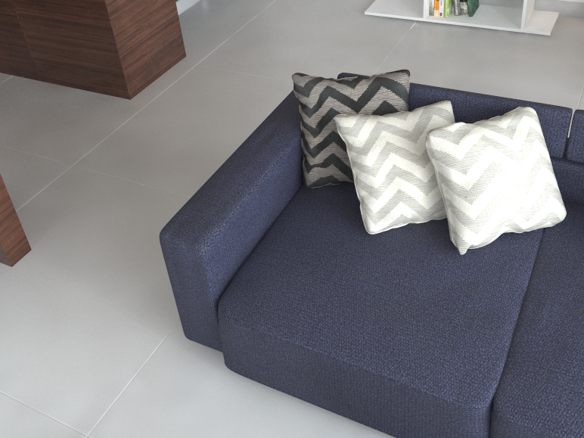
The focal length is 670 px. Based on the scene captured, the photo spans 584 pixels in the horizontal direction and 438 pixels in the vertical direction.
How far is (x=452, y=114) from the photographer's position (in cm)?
224

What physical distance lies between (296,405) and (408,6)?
2.97 meters

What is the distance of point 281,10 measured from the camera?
4.44 m

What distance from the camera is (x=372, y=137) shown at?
2.18m

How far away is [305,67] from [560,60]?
1.40m

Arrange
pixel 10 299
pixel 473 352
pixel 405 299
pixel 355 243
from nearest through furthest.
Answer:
1. pixel 473 352
2. pixel 405 299
3. pixel 355 243
4. pixel 10 299

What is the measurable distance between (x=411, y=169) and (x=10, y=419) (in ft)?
4.88

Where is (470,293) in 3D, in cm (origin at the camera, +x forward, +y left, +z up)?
(198, -52, -21)

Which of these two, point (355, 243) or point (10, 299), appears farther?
point (10, 299)

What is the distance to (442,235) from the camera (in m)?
2.16

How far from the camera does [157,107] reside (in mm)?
3583

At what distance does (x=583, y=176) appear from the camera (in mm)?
2181

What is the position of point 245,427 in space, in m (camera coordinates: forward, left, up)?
(2.08, 0.14, -0.62)

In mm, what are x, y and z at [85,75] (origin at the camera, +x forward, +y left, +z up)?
(3720, 1179, 814)

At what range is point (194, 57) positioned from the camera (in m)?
4.01

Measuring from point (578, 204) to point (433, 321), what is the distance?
2.38ft

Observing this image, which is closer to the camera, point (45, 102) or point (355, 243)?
point (355, 243)

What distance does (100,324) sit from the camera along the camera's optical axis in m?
2.44

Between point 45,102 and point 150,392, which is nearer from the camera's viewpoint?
point 150,392

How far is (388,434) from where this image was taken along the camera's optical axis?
1.98 metres

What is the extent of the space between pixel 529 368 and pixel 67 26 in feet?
9.54

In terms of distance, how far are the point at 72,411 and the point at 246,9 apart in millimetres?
3128

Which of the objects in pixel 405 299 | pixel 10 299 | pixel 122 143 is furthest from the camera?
pixel 122 143
